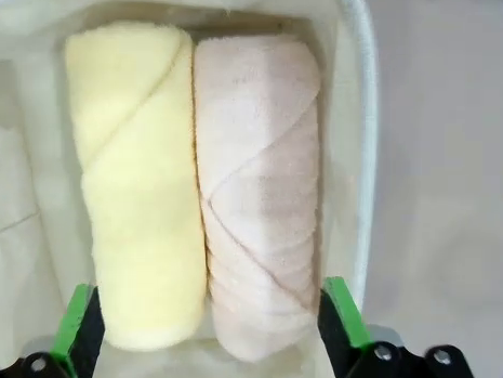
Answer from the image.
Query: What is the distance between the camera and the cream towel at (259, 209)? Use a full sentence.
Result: The camera sees the cream towel at (259, 209) at a depth of 23 cm.
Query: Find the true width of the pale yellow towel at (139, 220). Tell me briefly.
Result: The pale yellow towel at (139, 220) measures 7 cm across.
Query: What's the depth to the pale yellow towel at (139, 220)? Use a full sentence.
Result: The camera's distance to the pale yellow towel at (139, 220) comes out to 23 cm.
